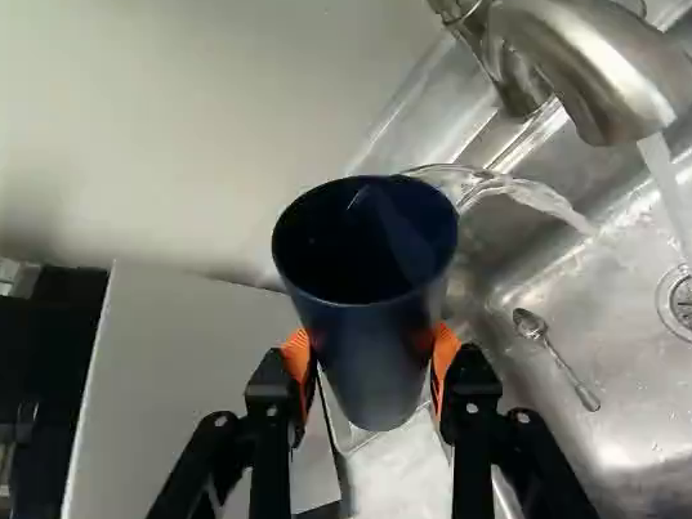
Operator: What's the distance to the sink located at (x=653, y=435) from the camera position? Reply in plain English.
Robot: The camera depth at the sink located at (x=653, y=435) is 33.6 centimeters.
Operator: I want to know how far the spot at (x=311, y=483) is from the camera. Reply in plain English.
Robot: The camera depth at the spot at (x=311, y=483) is 38.9 centimeters.
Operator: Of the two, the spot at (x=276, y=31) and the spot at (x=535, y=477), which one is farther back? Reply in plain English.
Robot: Comparing the spot at (x=535, y=477) and the spot at (x=276, y=31), the more distant object is the spot at (x=276, y=31).
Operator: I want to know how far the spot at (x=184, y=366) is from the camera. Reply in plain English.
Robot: In camera coordinates, the spot at (x=184, y=366) has a depth of 40.0 centimeters.
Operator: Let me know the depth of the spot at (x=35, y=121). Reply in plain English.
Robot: The range from the camera to the spot at (x=35, y=121) is 36.7 centimeters.
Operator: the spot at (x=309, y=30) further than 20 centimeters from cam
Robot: Yes.
